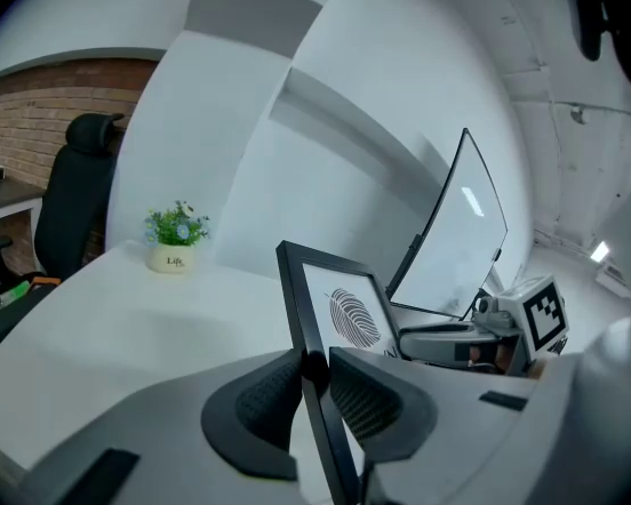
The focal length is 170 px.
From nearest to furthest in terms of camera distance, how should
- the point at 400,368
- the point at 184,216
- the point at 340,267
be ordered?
1. the point at 400,368
2. the point at 340,267
3. the point at 184,216

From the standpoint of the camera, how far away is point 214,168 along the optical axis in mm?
449

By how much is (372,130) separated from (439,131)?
411 mm

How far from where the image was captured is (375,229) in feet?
3.073

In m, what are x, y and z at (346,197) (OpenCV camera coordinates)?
(0.153, -0.273, 0.823)

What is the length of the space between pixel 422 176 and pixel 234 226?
98.6 centimetres

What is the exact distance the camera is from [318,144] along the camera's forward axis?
0.700 meters

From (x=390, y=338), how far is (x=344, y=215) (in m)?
0.746

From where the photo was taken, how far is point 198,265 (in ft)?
1.557

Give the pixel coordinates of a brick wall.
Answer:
[34, 111]

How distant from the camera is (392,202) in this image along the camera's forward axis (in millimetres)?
918

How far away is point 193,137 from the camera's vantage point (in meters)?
0.398

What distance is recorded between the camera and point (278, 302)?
502 mm

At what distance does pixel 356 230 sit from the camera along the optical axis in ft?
2.957

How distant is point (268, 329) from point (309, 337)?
303mm

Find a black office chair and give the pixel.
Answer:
(76, 191)

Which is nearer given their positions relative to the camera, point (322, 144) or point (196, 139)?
point (196, 139)

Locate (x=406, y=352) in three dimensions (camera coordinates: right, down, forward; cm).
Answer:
(10.1, 10.9, 16.0)

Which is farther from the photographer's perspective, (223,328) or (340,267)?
(223,328)
